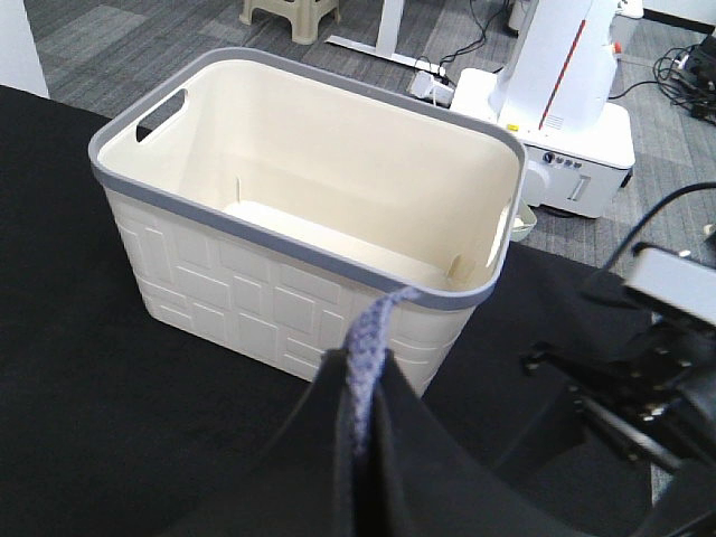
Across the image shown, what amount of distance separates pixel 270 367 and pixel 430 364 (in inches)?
7.01

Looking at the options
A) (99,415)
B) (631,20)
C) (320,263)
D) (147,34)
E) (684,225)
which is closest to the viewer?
(320,263)

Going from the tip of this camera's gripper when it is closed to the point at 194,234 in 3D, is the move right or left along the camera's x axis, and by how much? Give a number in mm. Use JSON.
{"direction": "left", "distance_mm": 136}

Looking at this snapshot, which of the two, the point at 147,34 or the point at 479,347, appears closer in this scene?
the point at 479,347

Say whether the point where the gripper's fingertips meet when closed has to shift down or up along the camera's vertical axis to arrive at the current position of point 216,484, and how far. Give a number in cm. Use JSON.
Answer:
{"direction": "down", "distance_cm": 17.9}

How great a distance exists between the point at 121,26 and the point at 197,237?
2.430m

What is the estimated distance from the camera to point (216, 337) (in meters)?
0.574

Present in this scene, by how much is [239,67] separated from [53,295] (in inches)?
12.68

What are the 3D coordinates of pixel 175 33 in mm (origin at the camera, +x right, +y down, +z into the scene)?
(-819, -956, 2517)

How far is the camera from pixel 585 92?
176.3cm

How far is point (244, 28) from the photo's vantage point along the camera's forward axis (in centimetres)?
264.1

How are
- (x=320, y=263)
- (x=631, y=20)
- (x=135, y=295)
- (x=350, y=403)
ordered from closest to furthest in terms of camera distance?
(x=350, y=403) → (x=320, y=263) → (x=135, y=295) → (x=631, y=20)

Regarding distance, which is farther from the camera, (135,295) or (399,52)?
(399,52)

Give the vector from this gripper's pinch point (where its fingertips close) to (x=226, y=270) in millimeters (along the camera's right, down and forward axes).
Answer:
(-113, -9, 362)

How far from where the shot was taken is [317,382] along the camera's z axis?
0.099 m

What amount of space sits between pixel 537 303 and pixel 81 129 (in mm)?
675

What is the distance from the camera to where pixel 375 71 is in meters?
2.528

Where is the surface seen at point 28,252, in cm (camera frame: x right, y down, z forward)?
(-37.3, 0.9, 63.4)

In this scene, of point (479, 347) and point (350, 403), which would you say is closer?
point (350, 403)

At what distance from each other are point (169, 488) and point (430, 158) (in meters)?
0.415

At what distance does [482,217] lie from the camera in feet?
1.995

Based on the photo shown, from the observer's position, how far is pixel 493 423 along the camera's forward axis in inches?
22.09

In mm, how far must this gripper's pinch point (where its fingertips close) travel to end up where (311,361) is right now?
427

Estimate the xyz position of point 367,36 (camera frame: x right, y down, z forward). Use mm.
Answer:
(56, -1031, 2748)

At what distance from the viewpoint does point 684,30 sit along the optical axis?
3.368m

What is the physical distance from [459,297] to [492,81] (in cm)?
189.6

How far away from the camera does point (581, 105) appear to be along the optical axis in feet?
5.891
